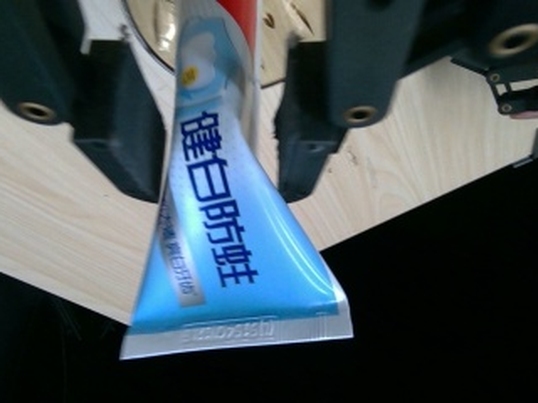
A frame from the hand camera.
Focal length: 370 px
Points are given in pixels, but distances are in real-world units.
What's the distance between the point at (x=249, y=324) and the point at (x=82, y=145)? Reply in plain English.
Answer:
They're about 5.2 cm apart.
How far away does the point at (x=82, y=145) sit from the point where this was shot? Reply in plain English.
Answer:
It's roughly 7.0 cm from the lens.
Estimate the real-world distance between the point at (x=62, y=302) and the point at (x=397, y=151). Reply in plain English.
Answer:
I'd say 124.5 cm.
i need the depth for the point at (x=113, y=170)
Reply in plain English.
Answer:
Looks like 7.9 cm.
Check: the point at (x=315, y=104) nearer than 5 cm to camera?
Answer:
No
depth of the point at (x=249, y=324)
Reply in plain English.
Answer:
Somewhere near 8.2 cm.
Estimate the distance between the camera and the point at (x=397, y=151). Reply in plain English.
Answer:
The point at (x=397, y=151) sits about 34.1 cm away.
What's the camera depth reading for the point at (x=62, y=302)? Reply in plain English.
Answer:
That's 120.1 cm.
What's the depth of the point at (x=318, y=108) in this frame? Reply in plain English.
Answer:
7.5 cm, roughly.
